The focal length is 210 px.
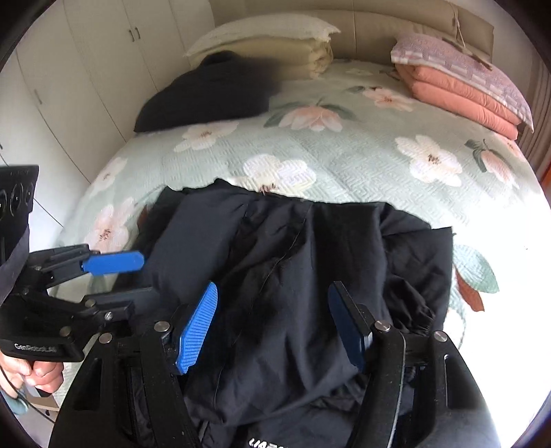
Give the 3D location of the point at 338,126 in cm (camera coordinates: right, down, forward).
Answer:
(16.3, -26.5, 47.7)

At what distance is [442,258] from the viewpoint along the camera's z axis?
0.710 feet

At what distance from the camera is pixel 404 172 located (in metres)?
0.361

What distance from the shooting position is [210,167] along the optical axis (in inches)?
17.68

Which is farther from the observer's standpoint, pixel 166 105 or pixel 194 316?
pixel 166 105

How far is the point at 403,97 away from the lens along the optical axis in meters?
0.578

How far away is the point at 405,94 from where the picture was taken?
59.3 cm

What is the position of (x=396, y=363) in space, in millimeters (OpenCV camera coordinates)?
(41, 45, 52)

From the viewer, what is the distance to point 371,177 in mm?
364

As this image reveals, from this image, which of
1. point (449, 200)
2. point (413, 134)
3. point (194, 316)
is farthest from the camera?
point (413, 134)

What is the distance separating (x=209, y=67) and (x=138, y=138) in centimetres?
39.8

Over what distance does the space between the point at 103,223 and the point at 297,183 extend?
1.584 feet

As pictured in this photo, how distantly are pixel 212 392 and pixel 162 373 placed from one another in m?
0.119

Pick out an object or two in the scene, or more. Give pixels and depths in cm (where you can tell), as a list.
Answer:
- floral bedspread (344,155): 41.0 cm
- black garment (293,276)

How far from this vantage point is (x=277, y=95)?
0.642 metres

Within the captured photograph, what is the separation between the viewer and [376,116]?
0.495 meters

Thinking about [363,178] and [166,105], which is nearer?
[363,178]

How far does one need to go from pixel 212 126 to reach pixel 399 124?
55.0 cm
